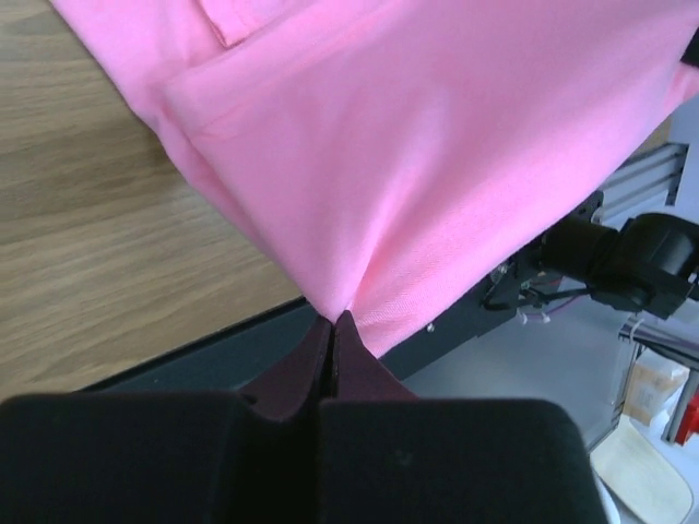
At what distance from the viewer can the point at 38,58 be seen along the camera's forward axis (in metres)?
0.186

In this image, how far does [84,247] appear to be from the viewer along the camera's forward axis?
0.221 m

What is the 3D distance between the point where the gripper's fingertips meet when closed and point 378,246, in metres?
0.031

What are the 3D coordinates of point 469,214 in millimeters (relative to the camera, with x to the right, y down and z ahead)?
(43, -20, 159)

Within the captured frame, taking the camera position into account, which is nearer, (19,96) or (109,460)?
(109,460)

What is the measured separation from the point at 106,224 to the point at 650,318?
2.508 feet

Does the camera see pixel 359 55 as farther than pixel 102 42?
Yes

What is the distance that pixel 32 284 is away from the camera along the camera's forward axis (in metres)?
0.213

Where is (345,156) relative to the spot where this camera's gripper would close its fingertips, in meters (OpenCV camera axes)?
(0.004, -0.065, 0.031)

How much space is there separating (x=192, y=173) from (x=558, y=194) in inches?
6.73

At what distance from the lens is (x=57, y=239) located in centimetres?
21.3

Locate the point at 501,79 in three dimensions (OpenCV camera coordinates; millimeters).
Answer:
(67, -84, 190)

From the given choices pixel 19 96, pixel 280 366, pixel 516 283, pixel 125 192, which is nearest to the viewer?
pixel 280 366

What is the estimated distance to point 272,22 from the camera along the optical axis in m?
0.223

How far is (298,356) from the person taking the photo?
10.1 cm

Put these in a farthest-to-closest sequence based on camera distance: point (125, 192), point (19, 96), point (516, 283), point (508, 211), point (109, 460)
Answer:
point (516, 283) > point (125, 192) > point (19, 96) > point (508, 211) > point (109, 460)

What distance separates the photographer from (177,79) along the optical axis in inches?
8.15

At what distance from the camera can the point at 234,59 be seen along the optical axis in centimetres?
21.4

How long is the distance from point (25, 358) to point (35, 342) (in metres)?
0.010

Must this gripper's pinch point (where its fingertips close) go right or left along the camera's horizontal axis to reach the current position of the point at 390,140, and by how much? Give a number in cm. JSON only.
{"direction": "right", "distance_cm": 2.3}

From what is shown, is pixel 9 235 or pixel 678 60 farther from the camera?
pixel 9 235

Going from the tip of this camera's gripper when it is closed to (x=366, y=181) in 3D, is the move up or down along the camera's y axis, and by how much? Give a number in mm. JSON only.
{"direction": "up", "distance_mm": 52}

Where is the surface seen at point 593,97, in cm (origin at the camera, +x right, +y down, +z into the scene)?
(9.5, -6.7, 16.7)

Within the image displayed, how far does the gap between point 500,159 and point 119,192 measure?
0.616ft

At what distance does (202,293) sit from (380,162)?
0.498ft

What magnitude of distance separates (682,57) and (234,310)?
10.47 inches

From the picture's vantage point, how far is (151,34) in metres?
0.204
